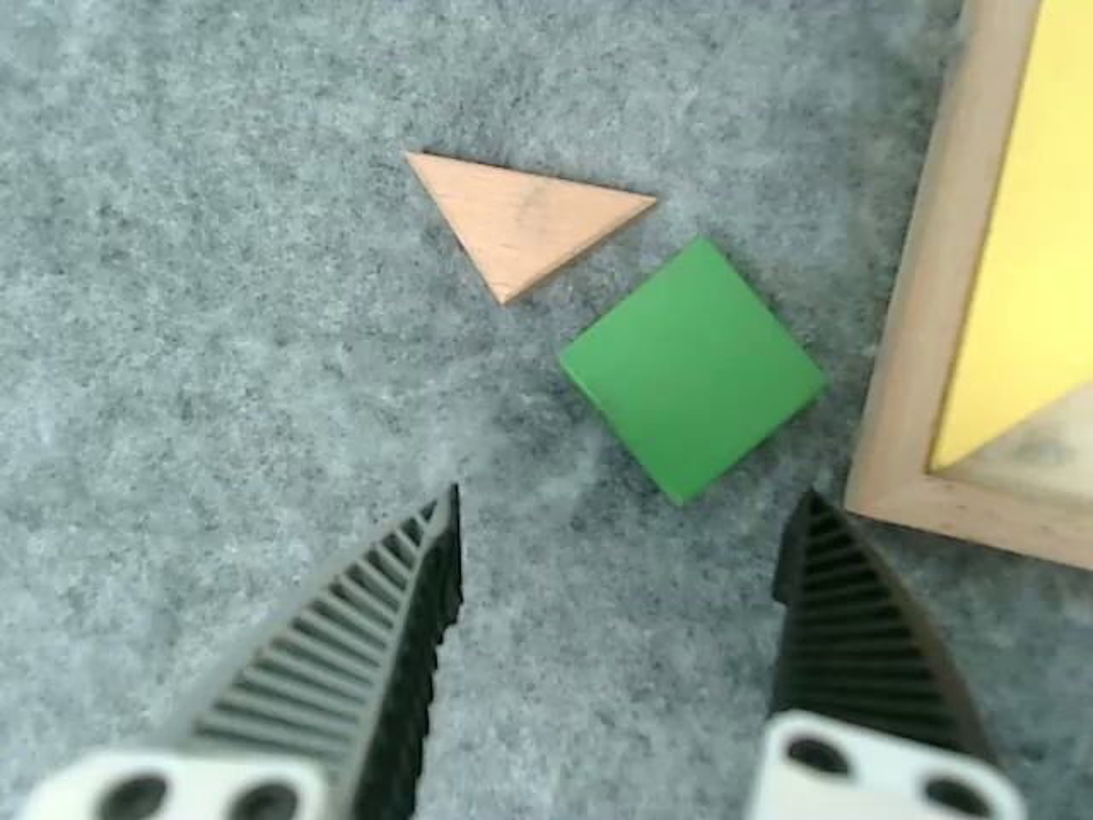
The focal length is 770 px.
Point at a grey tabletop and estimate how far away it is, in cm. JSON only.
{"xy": [205, 392], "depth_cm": 15.9}
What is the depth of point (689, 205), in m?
0.15
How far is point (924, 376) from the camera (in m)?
0.14
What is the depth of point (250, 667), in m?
0.09
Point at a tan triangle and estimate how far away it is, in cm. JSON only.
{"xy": [525, 219], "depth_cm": 14.6}
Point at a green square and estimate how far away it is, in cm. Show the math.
Position in the image: (694, 368)
Endpoints: (630, 296), (755, 447)
Size in pixels = √((755 − 630)² + (447 − 296)²) = 196 px
True size ≈ 3.6 cm
Depth = focal length × true size / size in pixels = 770 × 3.6 / 196 = 14.1 cm
